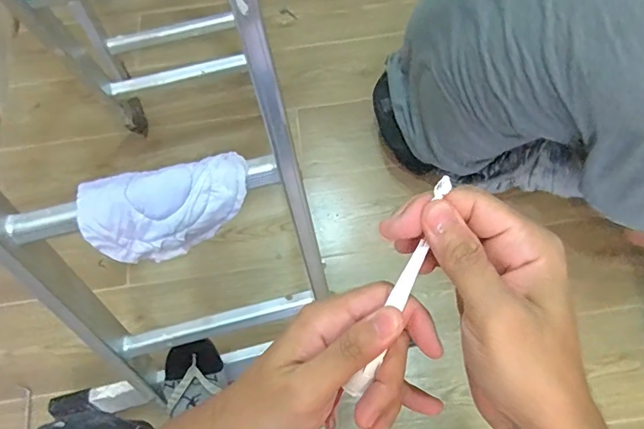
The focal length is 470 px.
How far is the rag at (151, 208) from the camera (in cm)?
53.6
